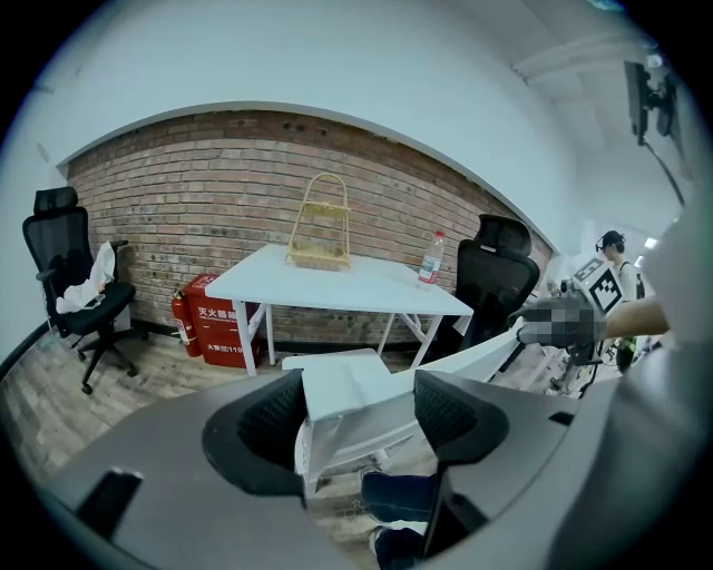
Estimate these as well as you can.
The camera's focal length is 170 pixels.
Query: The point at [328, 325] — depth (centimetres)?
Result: 111.0 centimetres
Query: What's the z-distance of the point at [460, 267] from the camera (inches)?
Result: 37.5 inches
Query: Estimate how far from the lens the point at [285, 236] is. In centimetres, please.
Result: 82.6 centimetres
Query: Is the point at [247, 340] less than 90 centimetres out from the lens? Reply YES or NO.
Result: YES
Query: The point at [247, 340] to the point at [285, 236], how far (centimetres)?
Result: 55.8 centimetres
